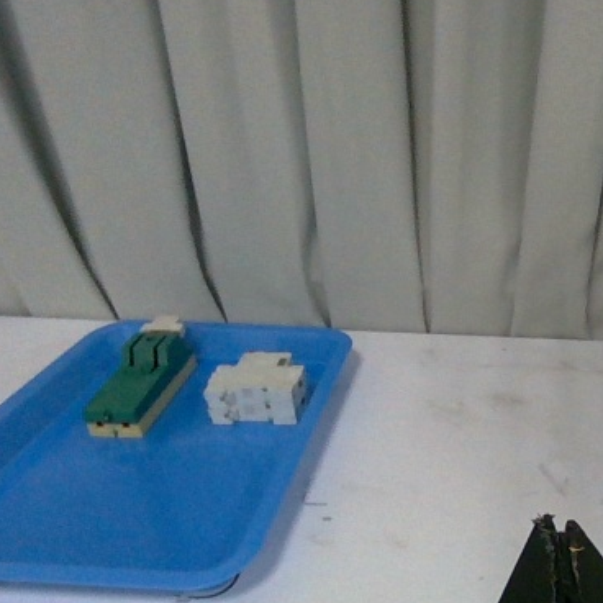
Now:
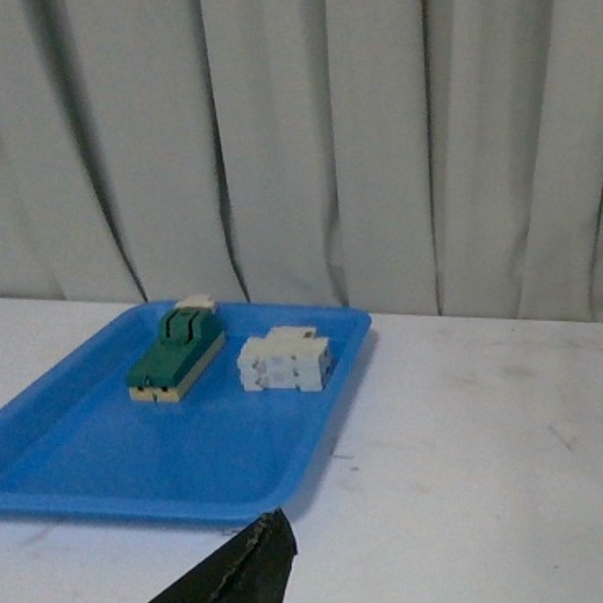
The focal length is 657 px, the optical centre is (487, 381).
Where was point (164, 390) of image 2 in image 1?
[125, 426]
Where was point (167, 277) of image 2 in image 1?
[138, 293]
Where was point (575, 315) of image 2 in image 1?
[572, 332]
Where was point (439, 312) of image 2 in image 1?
[427, 329]
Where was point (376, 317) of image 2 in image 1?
[358, 336]
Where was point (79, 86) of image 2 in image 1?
[30, 91]
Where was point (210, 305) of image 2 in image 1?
[179, 328]
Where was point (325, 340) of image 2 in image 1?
[300, 368]
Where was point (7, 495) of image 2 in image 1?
out of view
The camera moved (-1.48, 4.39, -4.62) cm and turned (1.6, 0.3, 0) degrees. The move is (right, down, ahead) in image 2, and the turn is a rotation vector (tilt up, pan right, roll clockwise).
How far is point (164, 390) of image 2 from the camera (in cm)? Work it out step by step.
In image 1: (125, 426)
Lens distortion: small
Corrected for the turn = (125, 426) rotated by (-1.6, -0.3, 0) degrees = (120, 445)
Disparity in y = 445 - 390 = 55 px
Pixels from centre = 445 - 381 = 64 px
Depth = (focal length * move down - pixels from centre * move ahead) / disparity = (657 * 4.39 - 64 * (-4.62)) / 55 = (2884.23 - (-295.68)) / 55 = 3179.91 / 55 = 57.8 cm
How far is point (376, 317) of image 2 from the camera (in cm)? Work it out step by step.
In image 1: (358, 336)
Lens distortion: small
Corrected for the turn = (358, 336) rotated by (-1.6, -0.3, 0) degrees = (355, 354)
Disparity in y = 354 - 317 = 37 px
Pixels from centre = 354 - 381 = -27 px
Depth = (focal length * move down - pixels from centre * move ahead) / disparity = (657 * 4.39 - (-27) * (-4.62)) / 37 = (2884.23 - 124.74) / 37 = 2759.49 / 37 = 74.6 cm
